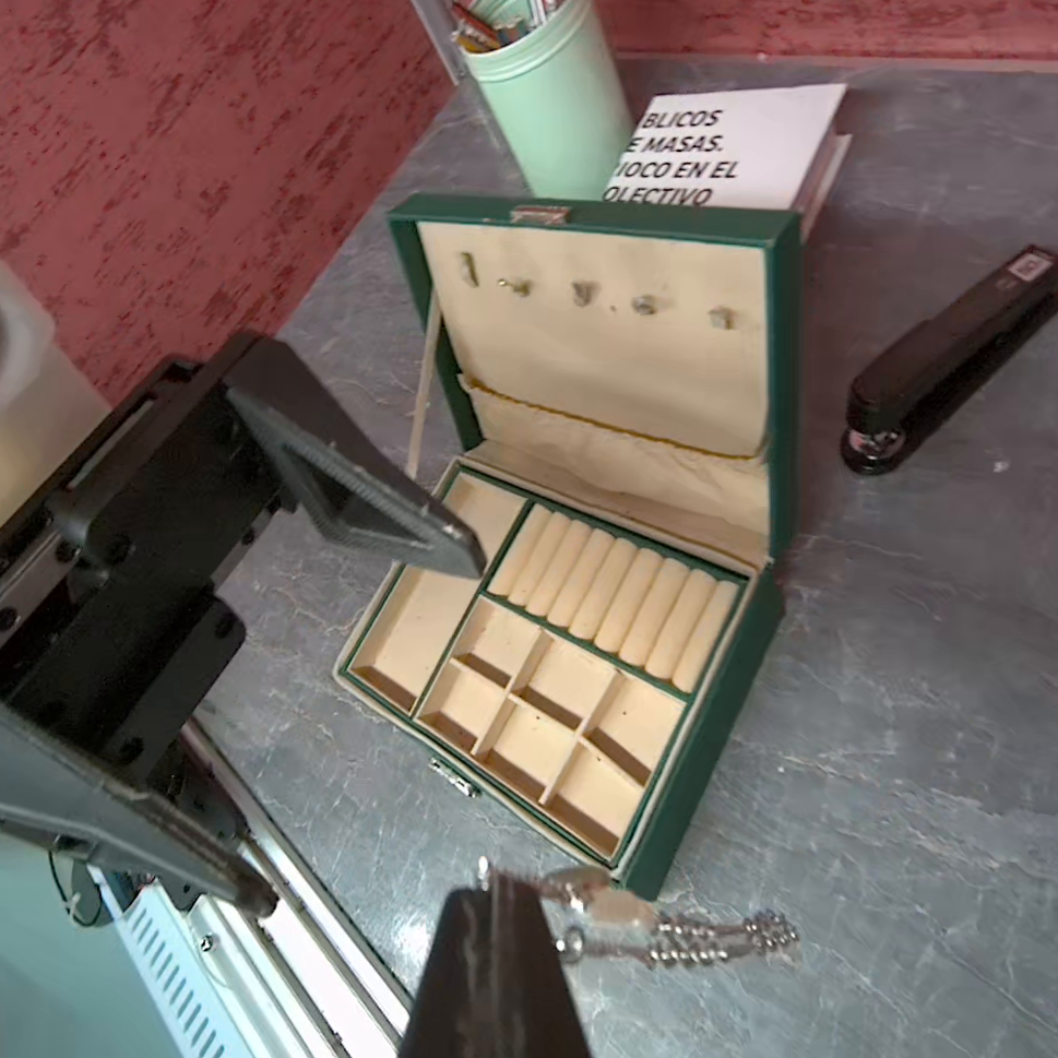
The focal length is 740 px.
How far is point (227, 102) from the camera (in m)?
0.743
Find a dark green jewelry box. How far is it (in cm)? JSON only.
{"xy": [565, 672], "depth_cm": 42.9}
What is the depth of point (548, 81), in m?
0.562
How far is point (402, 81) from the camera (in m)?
0.873
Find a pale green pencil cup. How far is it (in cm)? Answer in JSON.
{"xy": [549, 80], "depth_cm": 56.2}
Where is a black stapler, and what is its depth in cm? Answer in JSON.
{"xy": [950, 353], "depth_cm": 40.7}
